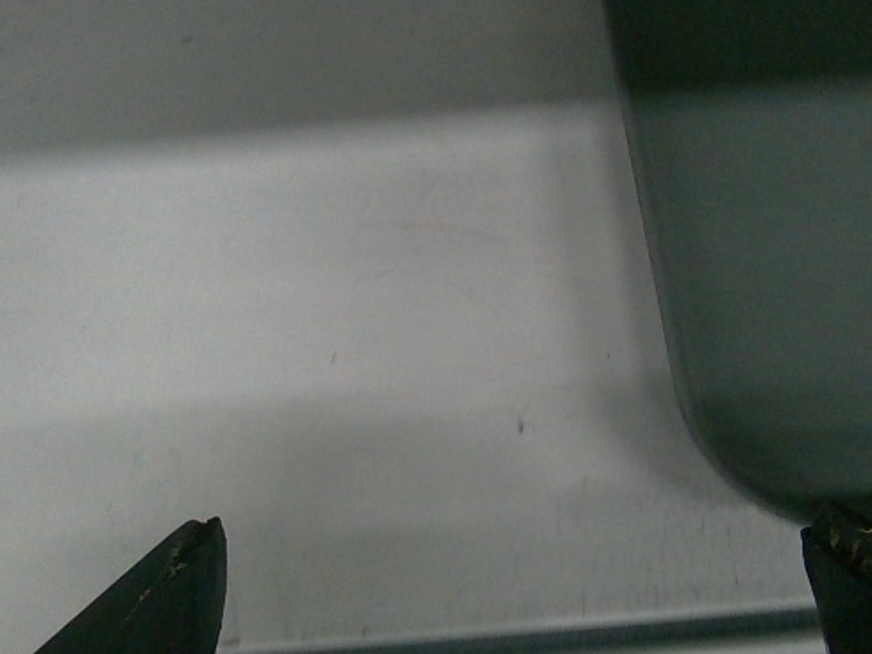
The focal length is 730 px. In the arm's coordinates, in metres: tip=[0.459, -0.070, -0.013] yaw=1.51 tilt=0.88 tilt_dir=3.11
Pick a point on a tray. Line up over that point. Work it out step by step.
Tray: at (822, 236)
Spot straight below the gripper: (503, 567)
Gap right in the image ≈ 0.078 m
Gap up in the image ≈ 0.072 m
Image right, in the arm's axes = (cos(yaw), sin(yaw)) = (cos(1.51), sin(1.51)) = (0.061, 0.998)
Image up, in the arm's axes = (-sin(yaw), cos(yaw)) = (-0.998, 0.061)
Move = gap right · image right + gap up · image up = 0.078 · (0.061, 0.998) + 0.072 · (-0.998, 0.061) = (-0.067, 0.082) m
Goal = tip + move = (0.459, -0.070) + (-0.067, 0.082) = (0.392, 0.012) m
Distance to move = √((-0.067)² + 0.082²) = 0.106 m
Lined up before the move (within 0.02 m)? 0.106 ≥ 0.02, so no
